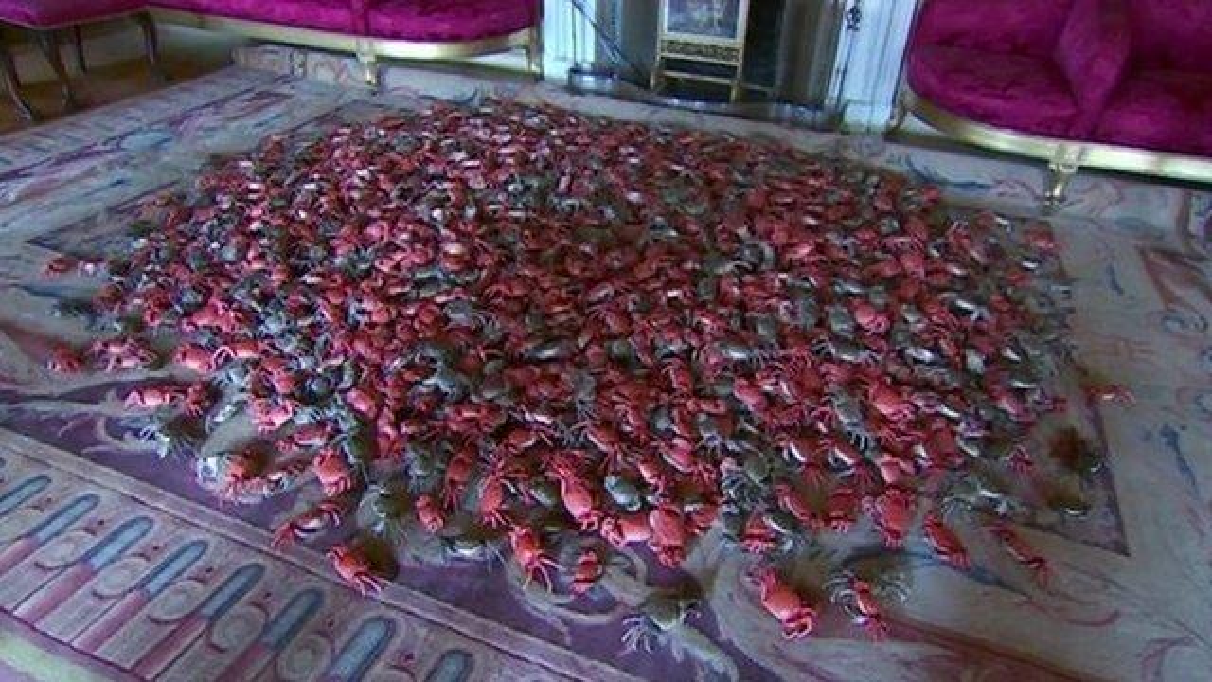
Q1. I'd like the real length of the pile of crabs, please. Answer in m. Roughly is fine.
A1. 3.5 metres

Q2. I'd like the real length of the cushion at (995, 88), please. Answer in m. Roughly is fine.
A2. 0.8 metres

Q3. In this image, which is closer: the pile of crabs or the cushion at (995, 88)?
A3. the pile of crabs

